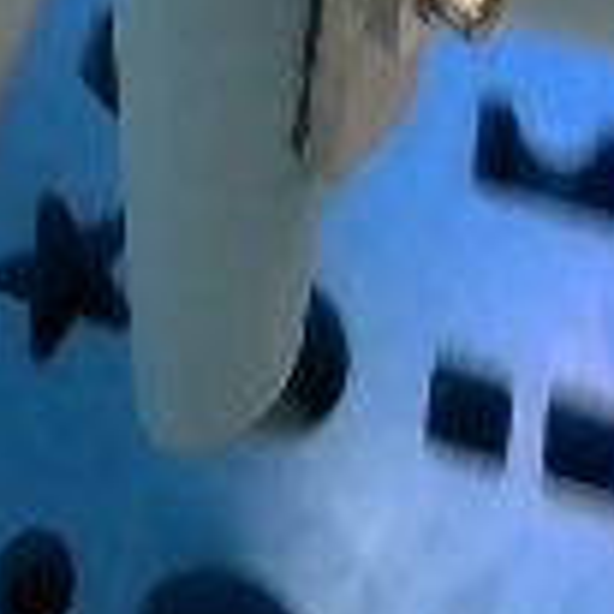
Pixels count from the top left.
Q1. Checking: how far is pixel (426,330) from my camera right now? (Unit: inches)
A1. 11.1 in.

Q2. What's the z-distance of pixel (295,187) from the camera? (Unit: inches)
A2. 5.7 in.

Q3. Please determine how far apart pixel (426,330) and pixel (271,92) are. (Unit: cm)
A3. 16.1 cm.

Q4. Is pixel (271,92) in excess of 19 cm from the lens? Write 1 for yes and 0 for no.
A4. 0

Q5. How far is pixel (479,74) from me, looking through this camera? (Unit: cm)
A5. 32.4 cm.

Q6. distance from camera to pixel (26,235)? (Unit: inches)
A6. 11.1 in.

